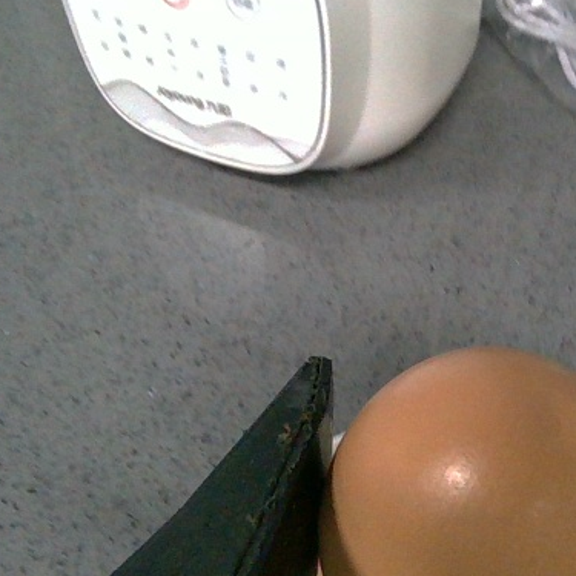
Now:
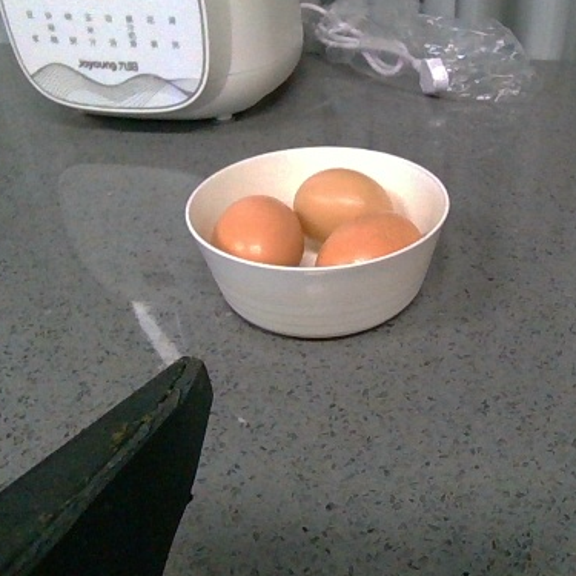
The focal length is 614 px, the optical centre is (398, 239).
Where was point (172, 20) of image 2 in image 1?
[281, 64]
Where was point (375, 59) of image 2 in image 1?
[574, 64]
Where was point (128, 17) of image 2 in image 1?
[220, 47]
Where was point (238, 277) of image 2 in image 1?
out of view
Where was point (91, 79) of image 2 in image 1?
[172, 111]
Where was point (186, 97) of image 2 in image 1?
[293, 161]
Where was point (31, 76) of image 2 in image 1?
[100, 86]
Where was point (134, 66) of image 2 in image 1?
[226, 110]
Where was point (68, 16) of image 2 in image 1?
[142, 28]
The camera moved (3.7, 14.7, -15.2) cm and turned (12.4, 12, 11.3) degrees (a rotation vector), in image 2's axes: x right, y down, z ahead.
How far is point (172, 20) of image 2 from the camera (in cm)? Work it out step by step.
In image 1: (281, 64)
Lens distortion: small
With the camera's turn undone = (281, 64) rotated by (-12.4, -12, -11.3) degrees = (126, 234)
Disparity in y = 234 - 20 = 214 px
Pixels from centre = 234 - 239 = -5 px
Depth = (focal length * move down - pixels from centre * move ahead) / disparity = (614 * 14.7 - (-5) * (-15.2)) / 214 = (9025.8 - 76) / 214 = 8949.8 / 214 = 41.8 cm
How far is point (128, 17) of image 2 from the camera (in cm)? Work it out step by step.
In image 1: (220, 47)
Lens distortion: small
With the camera's turn undone = (220, 47) rotated by (-12.4, -12, -11.3) degrees = (56, 227)
Disparity in y = 227 - 17 = 210 px
Pixels from centre = 227 - 239 = -12 px
Depth = (focal length * move down - pixels from centre * move ahead) / disparity = (614 * 14.7 - (-12) * (-15.2)) / 210 = (9025.8 - 182.4) / 210 = 8843.4 / 210 = 42.1 cm
